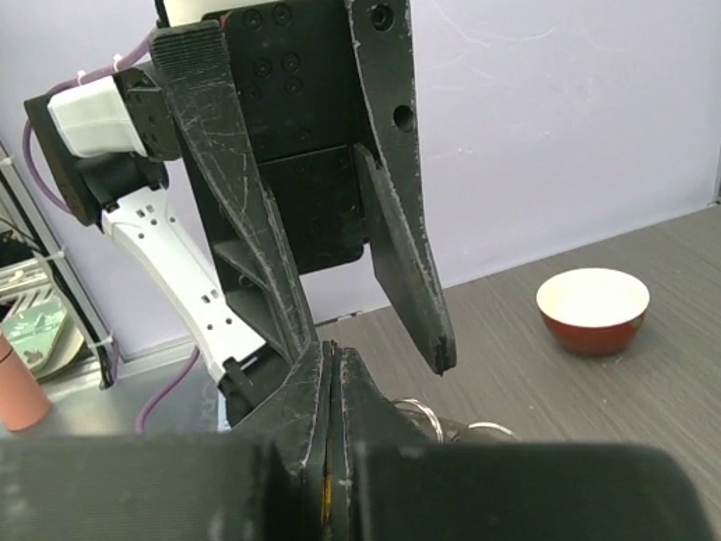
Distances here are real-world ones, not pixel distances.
Pixel (341, 214) lies at a distance from pixel (317, 345) of about 86 mm.
Of pixel (573, 77) and pixel (313, 185), the more remote from the camera is pixel (573, 77).
Taking depth into account, pixel (340, 178) and pixel (573, 77) are 681 mm apart.
Comparing pixel (418, 362) with pixel (317, 345), the object at greater depth is pixel (418, 362).
Looking through the camera, pixel (340, 178) is about 210 mm away.
Relative to the camera, pixel (440, 91) sits at a depth of 742 mm.
